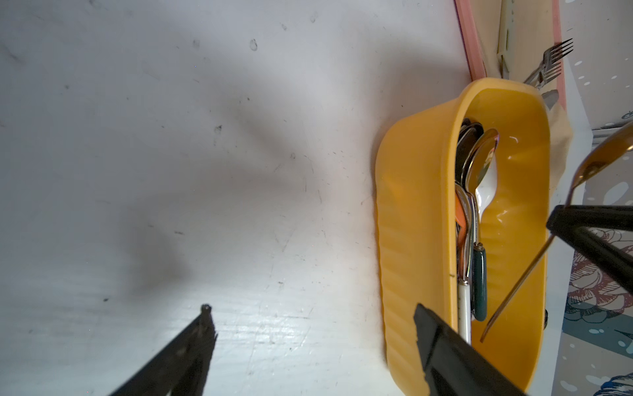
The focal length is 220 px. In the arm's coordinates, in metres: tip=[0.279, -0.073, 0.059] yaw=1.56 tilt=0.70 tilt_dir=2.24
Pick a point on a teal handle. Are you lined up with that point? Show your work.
Teal handle: at (480, 277)
Where the gripper would land, going straight down: (271, 278)
Error right in the picture ≈ 0.215 m
Error up in the picture ≈ -0.038 m
Picture right, in the arm's axes = (cos(yaw), sin(yaw)) = (cos(1.56), sin(1.56)) = (0.011, 1.000)
Picture up, in the arm's axes = (-sin(yaw), cos(yaw)) = (-1.000, 0.011)
Move = error right * picture right + error up * picture up = 0.215 * (0.011, 1.000) + (-0.038) * (-1.000, 0.011) = (0.040, 0.215) m
New position = tip + move = (0.279, -0.073) + (0.040, 0.215) = (0.319, 0.142) m
Distance to move = sqrt(0.040^2 + 0.215^2) = 0.219 m
Lined up (within 0.02 m)? 0.219 >= 0.02, so no
